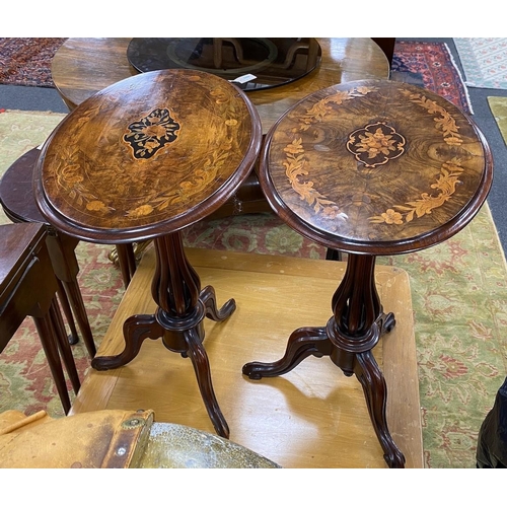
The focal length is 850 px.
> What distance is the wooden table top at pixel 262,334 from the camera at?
213.6 cm.
